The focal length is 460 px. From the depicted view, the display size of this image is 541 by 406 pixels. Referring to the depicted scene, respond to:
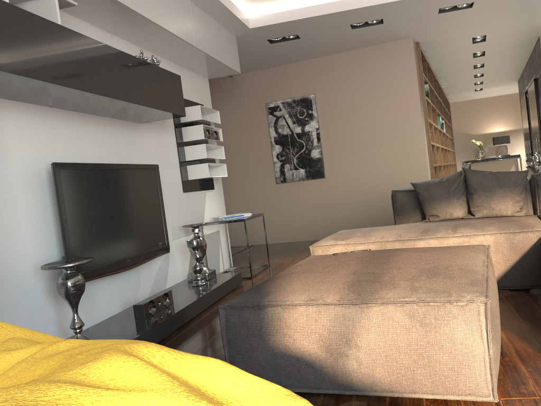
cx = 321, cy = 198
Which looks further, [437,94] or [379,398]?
[437,94]

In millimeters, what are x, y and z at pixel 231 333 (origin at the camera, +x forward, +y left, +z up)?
(1865, 364, -543)

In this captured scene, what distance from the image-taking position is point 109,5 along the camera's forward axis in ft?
9.66

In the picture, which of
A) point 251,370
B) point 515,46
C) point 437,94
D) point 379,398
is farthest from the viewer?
point 437,94

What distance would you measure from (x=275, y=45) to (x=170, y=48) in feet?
6.10

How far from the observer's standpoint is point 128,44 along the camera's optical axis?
3657 millimetres

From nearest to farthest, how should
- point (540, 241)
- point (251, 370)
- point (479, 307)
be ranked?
point (479, 307) → point (251, 370) → point (540, 241)

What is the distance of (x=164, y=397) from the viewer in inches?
11.3

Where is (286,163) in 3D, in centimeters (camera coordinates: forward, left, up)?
(661, 51, 50)

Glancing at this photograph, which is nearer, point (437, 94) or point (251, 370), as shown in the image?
point (251, 370)

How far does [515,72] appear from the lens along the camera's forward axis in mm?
9295

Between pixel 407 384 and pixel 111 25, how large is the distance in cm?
306

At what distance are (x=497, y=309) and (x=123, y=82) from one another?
2451 mm

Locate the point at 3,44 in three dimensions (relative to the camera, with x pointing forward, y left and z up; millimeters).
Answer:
(1998, 1365, 660)

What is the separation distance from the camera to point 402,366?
63.8 inches

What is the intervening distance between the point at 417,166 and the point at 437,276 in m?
4.38

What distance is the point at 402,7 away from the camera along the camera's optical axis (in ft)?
15.7

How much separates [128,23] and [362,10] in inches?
94.4

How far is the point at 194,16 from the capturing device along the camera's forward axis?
4023 mm

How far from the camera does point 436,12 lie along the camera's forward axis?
5091 mm

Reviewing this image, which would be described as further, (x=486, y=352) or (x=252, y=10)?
(x=252, y=10)

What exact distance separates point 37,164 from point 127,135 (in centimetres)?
94

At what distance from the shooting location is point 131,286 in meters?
3.33
